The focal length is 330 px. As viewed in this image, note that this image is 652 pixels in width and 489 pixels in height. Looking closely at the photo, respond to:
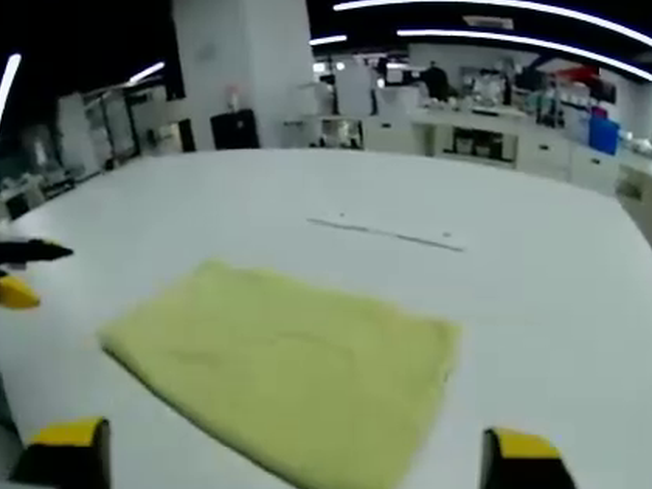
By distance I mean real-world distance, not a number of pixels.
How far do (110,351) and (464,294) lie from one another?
1.451 feet

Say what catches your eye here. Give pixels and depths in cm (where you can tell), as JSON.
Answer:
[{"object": "worktop", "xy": [587, 311]}, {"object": "folded garment", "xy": [289, 370], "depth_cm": 27.7}, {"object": "strip", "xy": [387, 232], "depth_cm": 54.3}]

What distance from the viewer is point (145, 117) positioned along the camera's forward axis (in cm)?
508.7

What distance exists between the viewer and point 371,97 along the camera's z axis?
2.369m

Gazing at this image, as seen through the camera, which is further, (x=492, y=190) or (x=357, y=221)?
(x=492, y=190)

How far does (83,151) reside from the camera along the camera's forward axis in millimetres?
4484

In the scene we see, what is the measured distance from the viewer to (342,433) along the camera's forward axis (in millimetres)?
216

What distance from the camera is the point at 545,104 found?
4.172m

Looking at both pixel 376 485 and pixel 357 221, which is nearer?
pixel 376 485

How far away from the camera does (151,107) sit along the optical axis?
16.714ft

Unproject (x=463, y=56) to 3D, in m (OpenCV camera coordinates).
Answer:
(2.629, -3.537, 5.000)

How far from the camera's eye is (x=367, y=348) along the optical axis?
0.289m

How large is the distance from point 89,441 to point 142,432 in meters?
0.214

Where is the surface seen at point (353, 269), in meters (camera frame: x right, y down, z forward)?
(0.038, 0.034, 0.448)

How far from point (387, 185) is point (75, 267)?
72.4 cm

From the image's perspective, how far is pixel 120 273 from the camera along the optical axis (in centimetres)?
48.8

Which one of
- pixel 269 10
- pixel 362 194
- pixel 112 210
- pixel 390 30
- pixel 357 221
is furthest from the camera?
pixel 390 30

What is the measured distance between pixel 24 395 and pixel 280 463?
346mm
